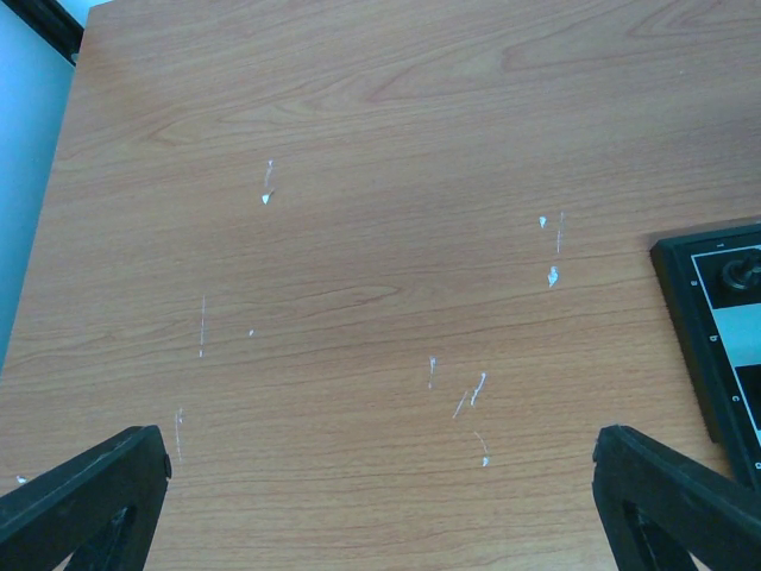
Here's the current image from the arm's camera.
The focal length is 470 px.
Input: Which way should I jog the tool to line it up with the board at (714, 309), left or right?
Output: Right.
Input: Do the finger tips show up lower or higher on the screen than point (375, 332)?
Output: Lower.
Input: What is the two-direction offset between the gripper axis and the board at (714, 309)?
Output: Right 18.1 cm, down 4.4 cm.
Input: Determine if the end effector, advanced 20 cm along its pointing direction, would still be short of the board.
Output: nope
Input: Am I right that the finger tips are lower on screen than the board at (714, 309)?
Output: Yep.
